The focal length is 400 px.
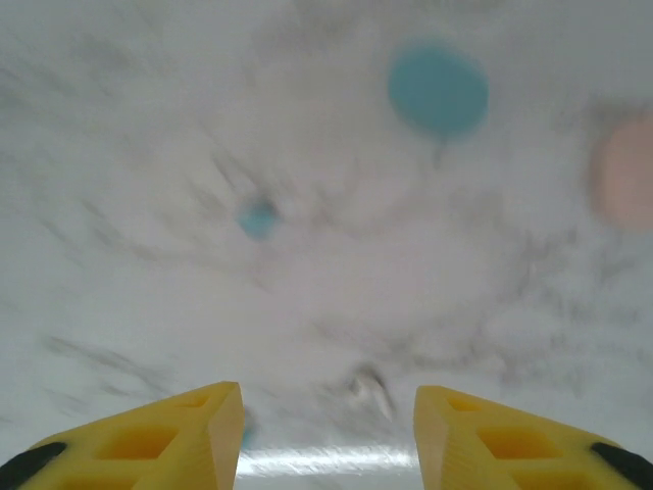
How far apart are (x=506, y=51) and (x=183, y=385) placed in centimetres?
29.5

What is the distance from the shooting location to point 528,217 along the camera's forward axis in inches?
9.36

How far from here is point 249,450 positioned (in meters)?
0.262

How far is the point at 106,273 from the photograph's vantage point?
279 mm

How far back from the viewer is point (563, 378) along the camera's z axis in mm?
234

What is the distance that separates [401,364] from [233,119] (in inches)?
7.53

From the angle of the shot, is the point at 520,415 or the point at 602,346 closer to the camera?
the point at 520,415

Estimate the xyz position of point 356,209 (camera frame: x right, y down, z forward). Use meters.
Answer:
(0.019, -0.024, 0.253)

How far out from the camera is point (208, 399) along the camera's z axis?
0.262ft

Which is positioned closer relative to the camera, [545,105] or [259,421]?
[545,105]

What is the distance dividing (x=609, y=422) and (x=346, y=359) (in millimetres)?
155

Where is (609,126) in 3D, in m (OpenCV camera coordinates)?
(0.164, -0.071, 0.231)

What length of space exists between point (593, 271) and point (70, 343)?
1.128 ft

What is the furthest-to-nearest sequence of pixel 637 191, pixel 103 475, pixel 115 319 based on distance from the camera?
pixel 115 319, pixel 637 191, pixel 103 475

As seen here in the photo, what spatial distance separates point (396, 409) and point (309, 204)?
0.456ft

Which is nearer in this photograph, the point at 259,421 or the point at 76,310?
the point at 259,421

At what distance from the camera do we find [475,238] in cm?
24.2

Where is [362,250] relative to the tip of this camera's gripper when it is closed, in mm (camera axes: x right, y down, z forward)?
(22, -34, 159)

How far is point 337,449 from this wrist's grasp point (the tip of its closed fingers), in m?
0.185

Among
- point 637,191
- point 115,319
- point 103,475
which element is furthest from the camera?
point 115,319

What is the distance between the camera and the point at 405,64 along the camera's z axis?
0.817ft

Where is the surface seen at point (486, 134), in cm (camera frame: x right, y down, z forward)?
(9.6, -6.9, 24.2)

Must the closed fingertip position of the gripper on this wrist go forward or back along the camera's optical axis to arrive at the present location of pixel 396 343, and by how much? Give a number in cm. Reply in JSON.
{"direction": "forward", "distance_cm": 15.5}

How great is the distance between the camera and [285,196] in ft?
0.853

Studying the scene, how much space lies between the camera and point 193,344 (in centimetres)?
26.8

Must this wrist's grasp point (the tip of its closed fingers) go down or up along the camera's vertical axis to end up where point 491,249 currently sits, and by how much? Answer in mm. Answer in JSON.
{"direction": "up", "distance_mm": 35}

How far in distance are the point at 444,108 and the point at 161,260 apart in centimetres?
20.8
